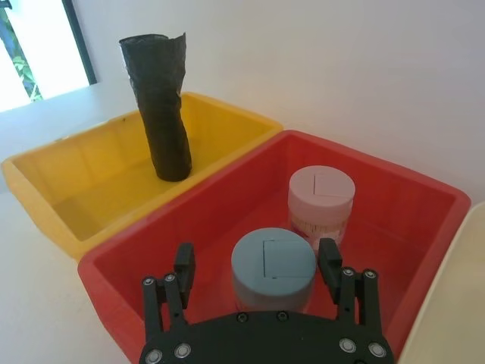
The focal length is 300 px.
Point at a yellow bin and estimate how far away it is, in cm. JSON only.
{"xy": [83, 189], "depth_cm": 35.9}
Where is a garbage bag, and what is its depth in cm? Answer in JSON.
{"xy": [161, 105], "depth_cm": 30.6}
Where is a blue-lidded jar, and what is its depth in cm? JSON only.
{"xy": [273, 265], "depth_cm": 17.1}
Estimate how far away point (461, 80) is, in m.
0.27
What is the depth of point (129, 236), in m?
0.21
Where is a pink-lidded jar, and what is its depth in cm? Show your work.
Position in the image: (321, 198)
Endpoints: (287, 203), (350, 215)
Size in the image = √((350 − 287)² + (215 − 203)²) = 64 px
True size ≈ 4.7 cm
Depth = focal length × true size / size in the image = 300 × 4.7 / 64 = 22.0 cm
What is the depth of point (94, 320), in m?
0.23
